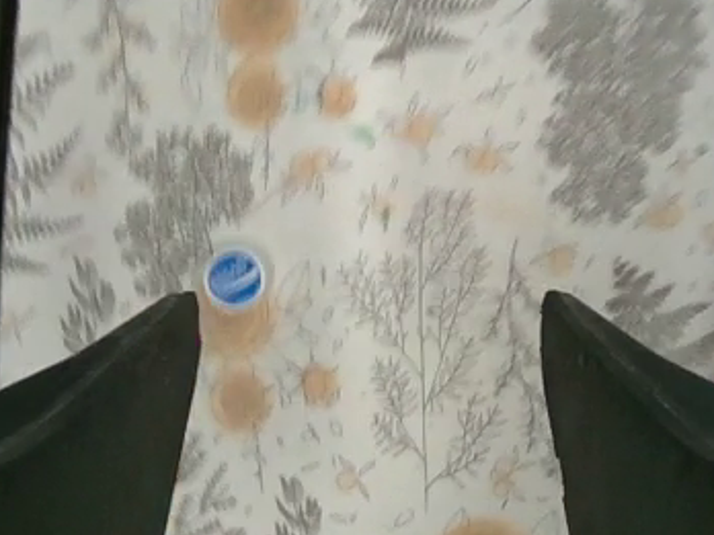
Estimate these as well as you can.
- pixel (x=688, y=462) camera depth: 79 mm
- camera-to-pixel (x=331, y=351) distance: 393 mm
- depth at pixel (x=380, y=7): 389 mm
